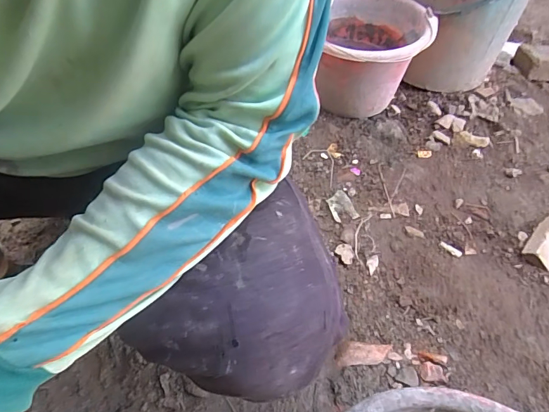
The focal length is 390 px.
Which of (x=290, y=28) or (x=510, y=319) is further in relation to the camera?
(x=510, y=319)

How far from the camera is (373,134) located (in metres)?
0.880

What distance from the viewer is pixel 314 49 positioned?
241 mm

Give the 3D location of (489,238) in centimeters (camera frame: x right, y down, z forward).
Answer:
(39.5, 5.8, 75.3)

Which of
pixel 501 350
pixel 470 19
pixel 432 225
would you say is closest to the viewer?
pixel 501 350

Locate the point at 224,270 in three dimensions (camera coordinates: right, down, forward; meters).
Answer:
(-0.035, 0.045, 0.277)

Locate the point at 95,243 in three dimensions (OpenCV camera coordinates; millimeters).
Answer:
(-112, 23, 241)

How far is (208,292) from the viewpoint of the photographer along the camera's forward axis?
0.890 feet

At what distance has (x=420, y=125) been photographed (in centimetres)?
91.6

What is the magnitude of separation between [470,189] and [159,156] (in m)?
0.724

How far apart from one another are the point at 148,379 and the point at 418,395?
0.366 metres

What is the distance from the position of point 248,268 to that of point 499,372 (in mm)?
527

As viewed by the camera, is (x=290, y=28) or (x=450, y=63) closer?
(x=290, y=28)

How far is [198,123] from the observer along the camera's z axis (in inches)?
10.42

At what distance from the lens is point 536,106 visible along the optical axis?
1004 mm

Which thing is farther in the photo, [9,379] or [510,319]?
[510,319]

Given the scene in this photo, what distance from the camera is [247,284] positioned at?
26.8 cm

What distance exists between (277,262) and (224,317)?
0.171 ft

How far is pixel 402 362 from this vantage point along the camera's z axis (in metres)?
0.593

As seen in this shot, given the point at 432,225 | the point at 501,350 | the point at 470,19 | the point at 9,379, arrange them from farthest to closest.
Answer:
the point at 470,19
the point at 432,225
the point at 501,350
the point at 9,379

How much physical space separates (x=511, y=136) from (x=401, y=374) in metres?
0.631

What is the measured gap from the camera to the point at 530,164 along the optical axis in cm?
88.4

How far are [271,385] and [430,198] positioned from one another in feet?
2.070
